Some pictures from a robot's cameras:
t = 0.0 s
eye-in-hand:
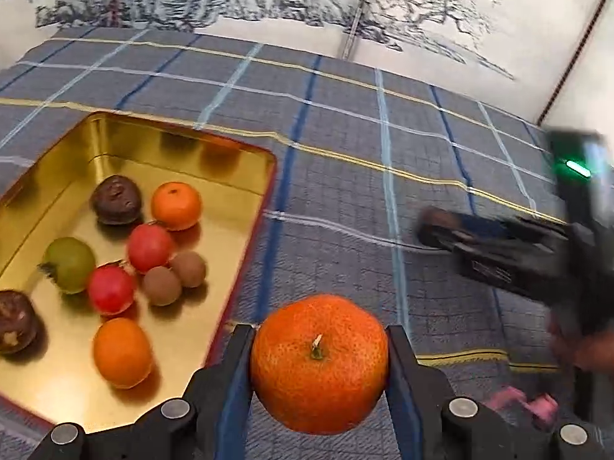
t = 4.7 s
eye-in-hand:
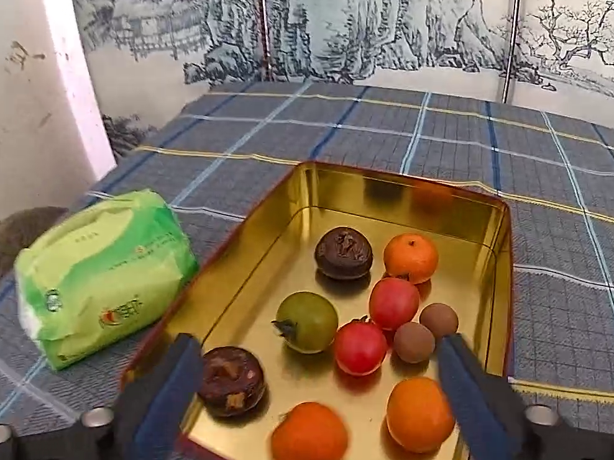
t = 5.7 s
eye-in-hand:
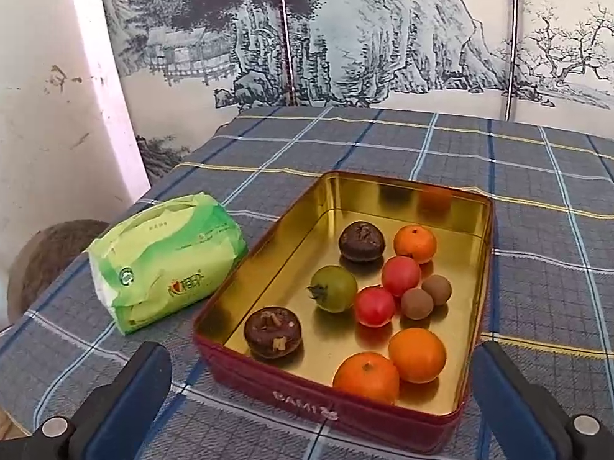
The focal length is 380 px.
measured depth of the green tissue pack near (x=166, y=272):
28.9 centimetres.
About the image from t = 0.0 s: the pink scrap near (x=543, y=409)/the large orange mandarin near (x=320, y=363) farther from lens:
The pink scrap.
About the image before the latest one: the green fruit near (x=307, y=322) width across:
3.6 centimetres.
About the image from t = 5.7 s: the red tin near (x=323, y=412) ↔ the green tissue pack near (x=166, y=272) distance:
16.4 centimetres.
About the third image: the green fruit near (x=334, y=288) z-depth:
28.6 centimetres.
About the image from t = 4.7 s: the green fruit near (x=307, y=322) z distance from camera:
21.4 centimetres.
